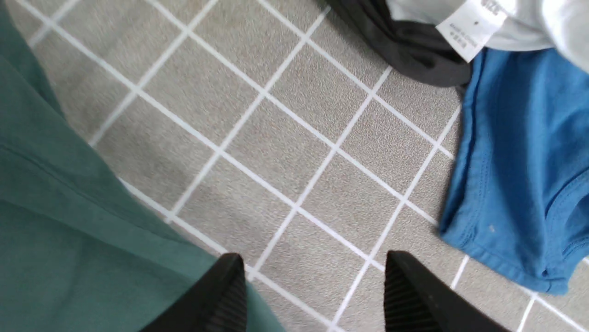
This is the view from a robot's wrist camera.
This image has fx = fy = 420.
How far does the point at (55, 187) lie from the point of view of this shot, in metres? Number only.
0.170
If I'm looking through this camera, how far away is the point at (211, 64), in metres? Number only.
0.201
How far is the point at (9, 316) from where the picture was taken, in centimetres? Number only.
16.4
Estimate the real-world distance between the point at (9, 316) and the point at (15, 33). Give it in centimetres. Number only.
11.5
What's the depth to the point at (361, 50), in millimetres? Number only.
223
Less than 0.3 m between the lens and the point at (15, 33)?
yes
